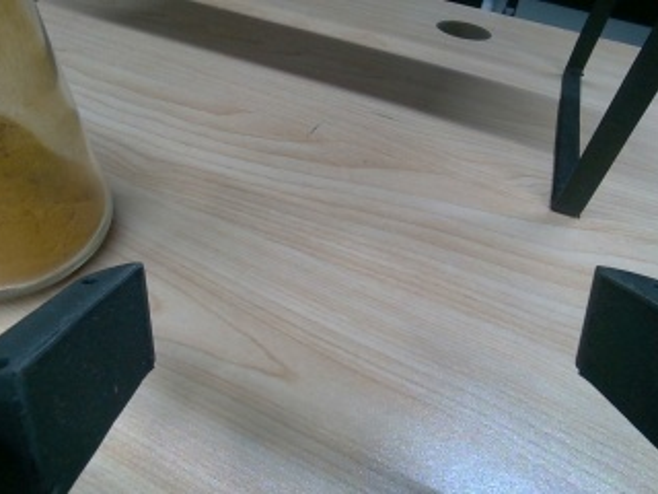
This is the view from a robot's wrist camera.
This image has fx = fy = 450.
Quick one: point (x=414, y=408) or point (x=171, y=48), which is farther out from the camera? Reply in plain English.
The more distant is point (x=171, y=48).
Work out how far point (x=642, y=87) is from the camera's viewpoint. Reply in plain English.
About 106 mm.
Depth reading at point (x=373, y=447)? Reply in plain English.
78 mm.
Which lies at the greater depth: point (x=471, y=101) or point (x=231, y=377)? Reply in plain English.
Probably point (x=471, y=101).
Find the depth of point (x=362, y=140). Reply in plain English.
That's 153 mm.
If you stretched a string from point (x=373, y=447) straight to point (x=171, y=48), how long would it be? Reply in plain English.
About 183 mm.
